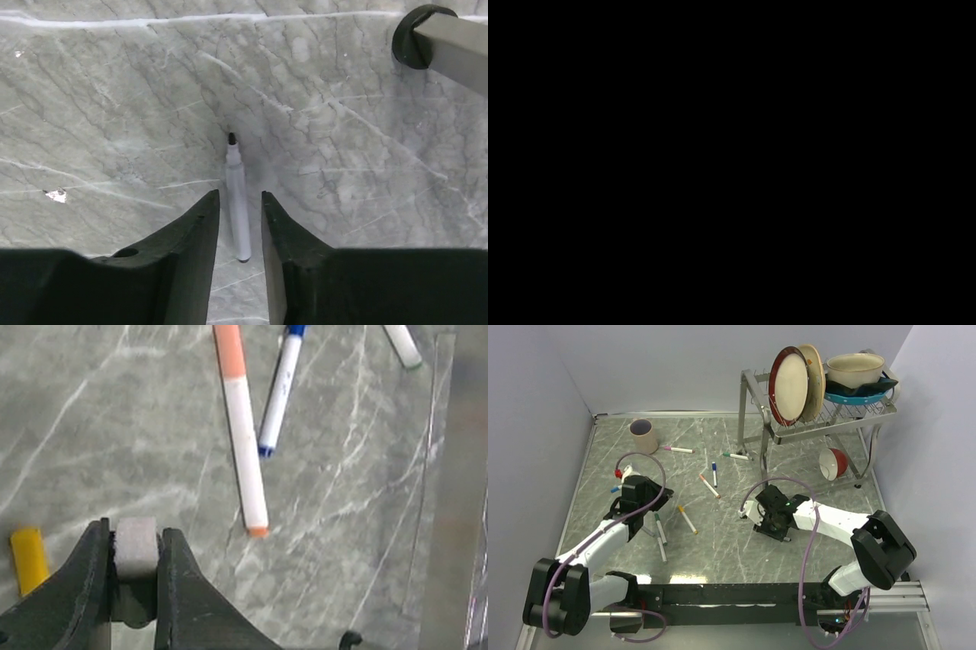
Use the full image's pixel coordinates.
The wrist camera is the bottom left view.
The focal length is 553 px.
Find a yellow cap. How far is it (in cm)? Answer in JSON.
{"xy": [25, 560], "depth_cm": 21.9}
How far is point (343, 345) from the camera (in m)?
0.367
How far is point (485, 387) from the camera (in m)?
0.359
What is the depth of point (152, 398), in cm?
26.3
